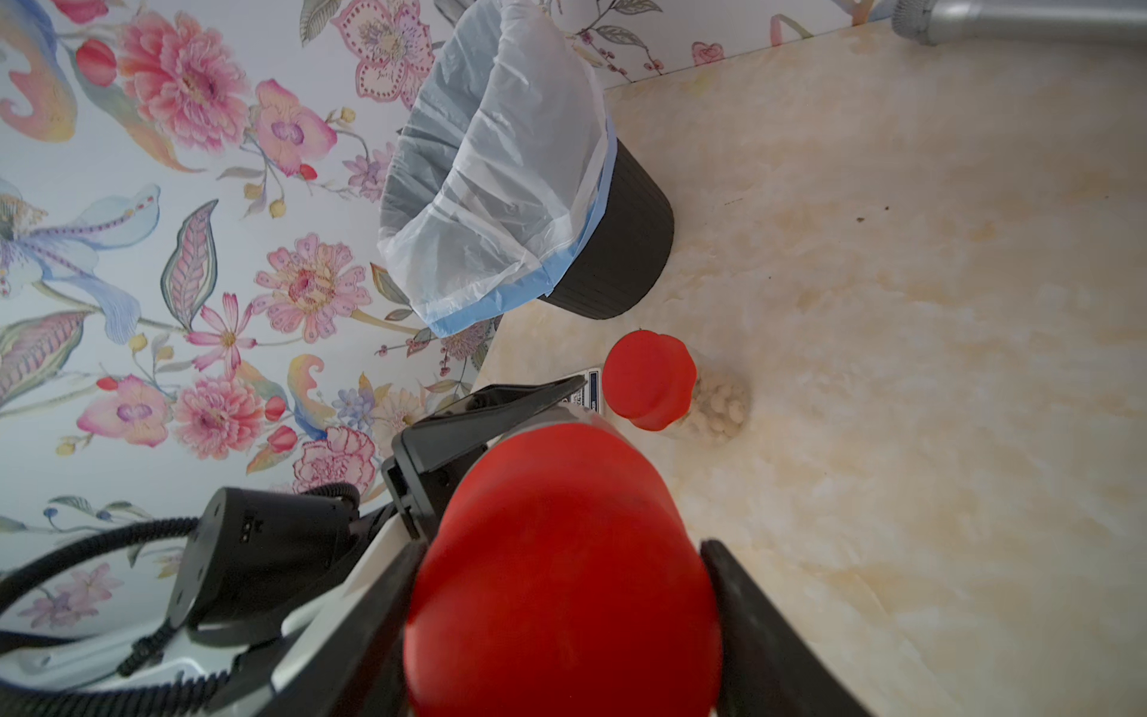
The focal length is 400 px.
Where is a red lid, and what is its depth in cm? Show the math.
Position in the image: (649, 378)
Edge pixels: (603, 369), (692, 391)
Size in pixels = sqrt((692 - 603)^2 + (391 - 369)^2) = 92 px
True size ≈ 7.1 cm
Depth = focal length * true size / size in pixels = 400 * 7.1 / 92 = 30.9 cm
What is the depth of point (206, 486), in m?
0.60
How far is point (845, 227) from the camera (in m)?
0.35
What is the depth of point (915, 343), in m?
0.29
